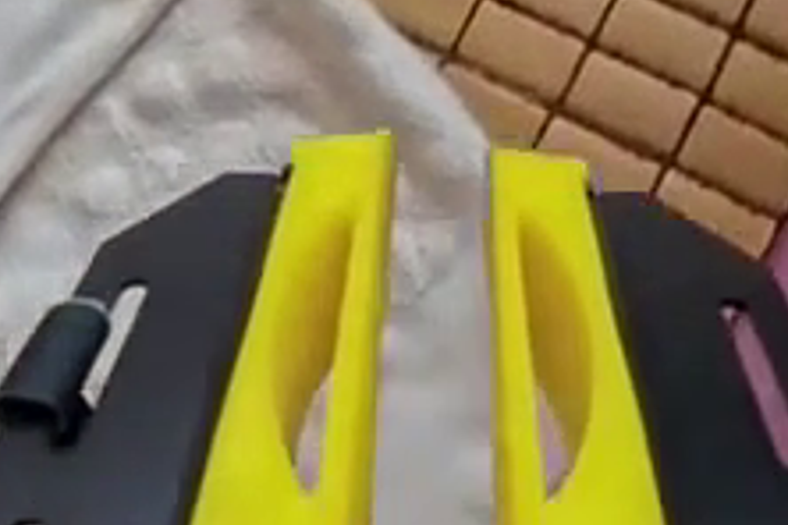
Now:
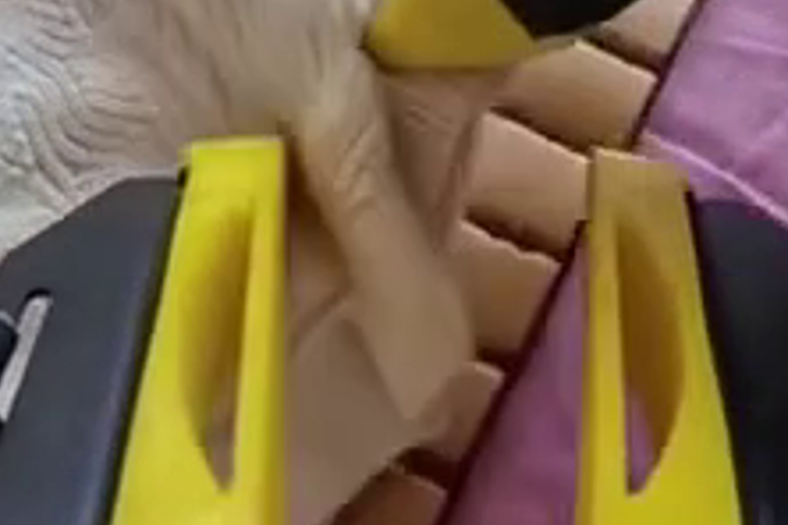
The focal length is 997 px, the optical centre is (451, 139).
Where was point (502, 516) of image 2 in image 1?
out of view
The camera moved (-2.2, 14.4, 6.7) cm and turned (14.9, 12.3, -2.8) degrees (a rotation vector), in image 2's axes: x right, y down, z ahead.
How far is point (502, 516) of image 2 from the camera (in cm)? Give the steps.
Match in image 1: out of view, so can't triangulate
Depth by eye ≈ 17.3 cm
